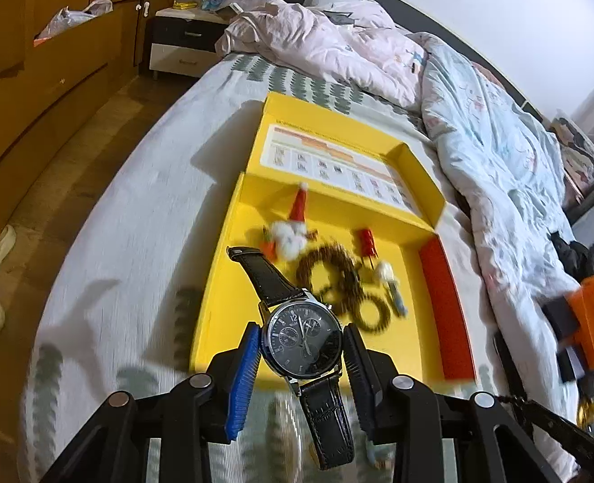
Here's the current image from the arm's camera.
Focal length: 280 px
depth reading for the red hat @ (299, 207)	37 cm
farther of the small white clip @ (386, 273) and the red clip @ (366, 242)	The red clip
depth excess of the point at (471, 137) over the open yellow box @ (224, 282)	55 cm
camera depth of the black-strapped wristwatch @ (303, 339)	11 cm
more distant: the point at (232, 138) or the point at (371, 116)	The point at (371, 116)
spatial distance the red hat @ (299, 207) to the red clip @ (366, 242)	12 cm
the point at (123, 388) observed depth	20 cm
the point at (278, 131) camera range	49 cm
